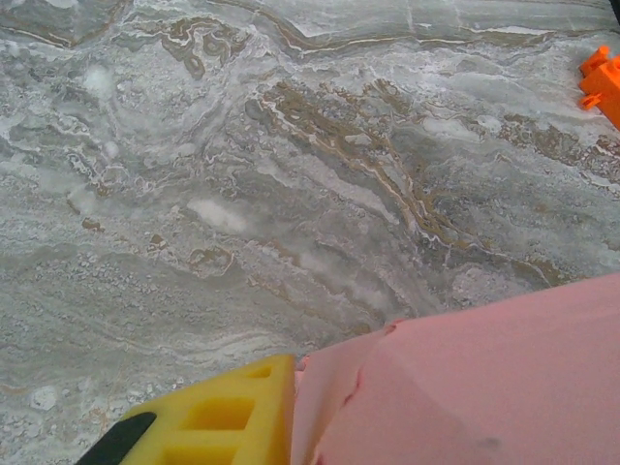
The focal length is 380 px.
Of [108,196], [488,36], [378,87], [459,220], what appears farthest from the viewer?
[488,36]

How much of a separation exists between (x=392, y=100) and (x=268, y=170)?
0.097m

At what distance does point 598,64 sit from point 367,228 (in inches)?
8.57

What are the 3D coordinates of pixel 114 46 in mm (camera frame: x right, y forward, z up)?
(-123, 232, 115)

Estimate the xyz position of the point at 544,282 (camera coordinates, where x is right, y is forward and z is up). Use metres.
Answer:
(0.136, 0.222, -0.029)

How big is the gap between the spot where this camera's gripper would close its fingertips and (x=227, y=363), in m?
0.105

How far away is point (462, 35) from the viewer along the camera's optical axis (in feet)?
0.908

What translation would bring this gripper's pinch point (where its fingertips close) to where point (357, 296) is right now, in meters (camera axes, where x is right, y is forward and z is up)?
(0.022, 0.110, 0.001)

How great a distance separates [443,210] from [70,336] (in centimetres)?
20.8

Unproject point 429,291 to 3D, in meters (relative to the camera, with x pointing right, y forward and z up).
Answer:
(0.064, 0.210, -0.032)

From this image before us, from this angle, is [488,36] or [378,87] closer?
[378,87]

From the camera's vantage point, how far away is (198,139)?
0.220m

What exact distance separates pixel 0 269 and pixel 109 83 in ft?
0.387

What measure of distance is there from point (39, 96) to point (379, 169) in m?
0.201

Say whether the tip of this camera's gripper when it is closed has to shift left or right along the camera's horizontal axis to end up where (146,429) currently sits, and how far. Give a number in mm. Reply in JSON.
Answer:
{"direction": "left", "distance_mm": 28}

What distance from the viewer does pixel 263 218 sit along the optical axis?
210mm

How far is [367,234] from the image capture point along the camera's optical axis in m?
0.216

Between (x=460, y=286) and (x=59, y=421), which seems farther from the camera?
(x=460, y=286)

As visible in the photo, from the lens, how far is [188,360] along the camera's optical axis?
0.182 meters

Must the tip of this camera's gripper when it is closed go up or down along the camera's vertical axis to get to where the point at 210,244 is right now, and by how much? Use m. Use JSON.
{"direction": "up", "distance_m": 0.029}

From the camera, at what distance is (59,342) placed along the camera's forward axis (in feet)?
0.578

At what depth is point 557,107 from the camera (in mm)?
268

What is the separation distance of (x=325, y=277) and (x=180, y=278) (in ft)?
0.246

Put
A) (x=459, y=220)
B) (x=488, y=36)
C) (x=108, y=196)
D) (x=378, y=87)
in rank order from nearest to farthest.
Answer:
(x=108, y=196), (x=459, y=220), (x=378, y=87), (x=488, y=36)

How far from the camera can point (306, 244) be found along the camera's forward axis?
20.9cm

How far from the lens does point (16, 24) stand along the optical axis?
0.744ft
